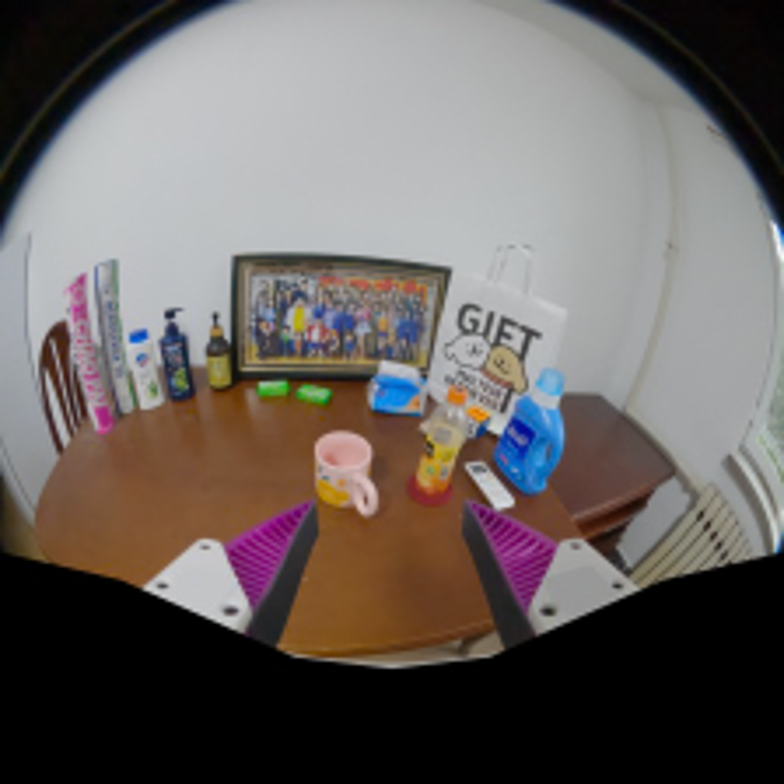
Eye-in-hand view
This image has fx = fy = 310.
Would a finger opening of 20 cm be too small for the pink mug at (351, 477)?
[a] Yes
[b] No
[b]
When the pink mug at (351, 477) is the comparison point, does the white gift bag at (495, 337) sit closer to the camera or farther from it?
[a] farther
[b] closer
[a]
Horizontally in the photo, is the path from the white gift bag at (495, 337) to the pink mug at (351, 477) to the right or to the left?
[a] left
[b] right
[a]
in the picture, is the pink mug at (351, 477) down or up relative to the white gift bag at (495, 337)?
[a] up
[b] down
[b]
